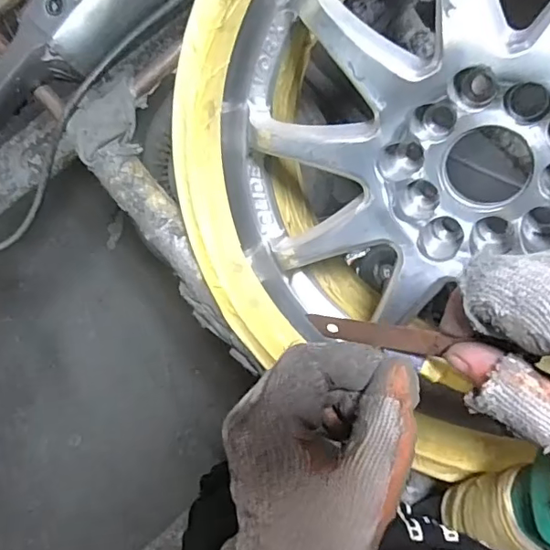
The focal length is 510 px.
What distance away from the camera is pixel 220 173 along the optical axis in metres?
0.469

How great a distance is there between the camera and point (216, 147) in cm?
45.8

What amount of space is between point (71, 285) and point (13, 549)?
60.9 centimetres

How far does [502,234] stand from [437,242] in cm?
5.0

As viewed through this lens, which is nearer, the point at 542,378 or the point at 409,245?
the point at 542,378

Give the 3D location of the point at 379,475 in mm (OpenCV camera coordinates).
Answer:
(46, 89, 236)

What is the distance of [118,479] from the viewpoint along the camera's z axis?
46.29 inches

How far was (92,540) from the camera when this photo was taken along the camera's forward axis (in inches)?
45.37

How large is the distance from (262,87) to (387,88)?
5.60 inches

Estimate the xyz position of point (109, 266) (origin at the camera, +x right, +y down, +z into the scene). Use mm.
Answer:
(-402, -22, 1202)

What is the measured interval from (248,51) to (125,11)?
15.1 cm

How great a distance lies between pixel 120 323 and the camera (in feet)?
3.970

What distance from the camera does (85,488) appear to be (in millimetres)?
1167

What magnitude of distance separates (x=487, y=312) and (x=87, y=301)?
113.0 cm

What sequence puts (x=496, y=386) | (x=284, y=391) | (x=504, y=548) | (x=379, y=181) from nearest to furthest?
(x=496, y=386)
(x=284, y=391)
(x=504, y=548)
(x=379, y=181)

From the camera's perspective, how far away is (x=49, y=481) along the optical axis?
1158 millimetres

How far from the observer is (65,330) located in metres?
1.201

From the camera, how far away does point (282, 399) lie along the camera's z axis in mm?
241

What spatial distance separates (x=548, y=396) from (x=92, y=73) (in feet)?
1.588

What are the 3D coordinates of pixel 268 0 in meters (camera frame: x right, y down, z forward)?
(-0.007, -0.230, 0.423)

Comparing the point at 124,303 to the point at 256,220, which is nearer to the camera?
the point at 256,220

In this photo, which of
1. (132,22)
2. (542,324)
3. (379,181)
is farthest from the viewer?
(132,22)

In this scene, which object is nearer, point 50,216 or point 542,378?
point 542,378
